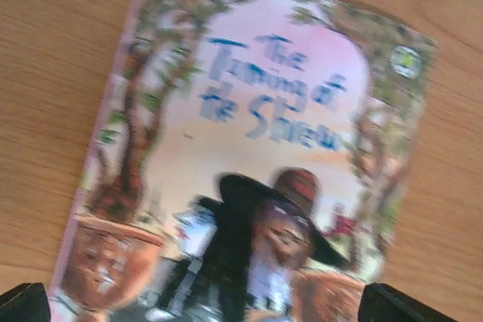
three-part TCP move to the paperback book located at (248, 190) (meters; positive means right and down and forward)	0.018, -0.010, 0.054
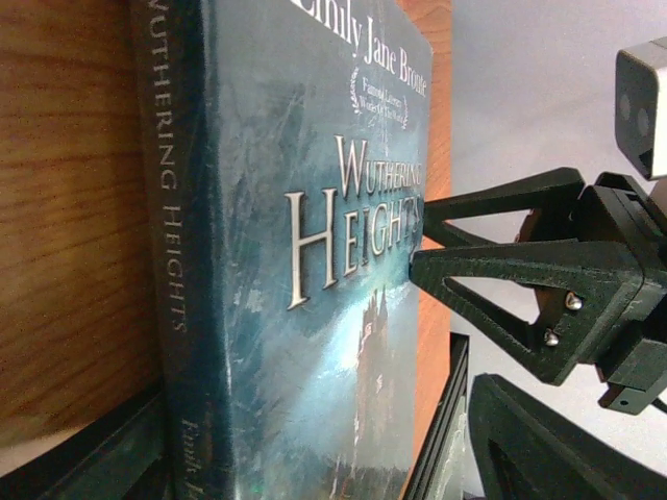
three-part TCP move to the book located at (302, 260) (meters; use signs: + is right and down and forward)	-0.007, -0.031, 0.009
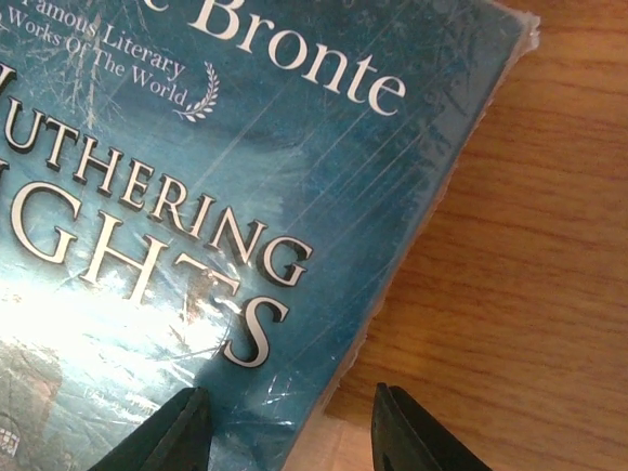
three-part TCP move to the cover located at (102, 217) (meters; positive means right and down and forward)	-0.042, -0.040, 0.016
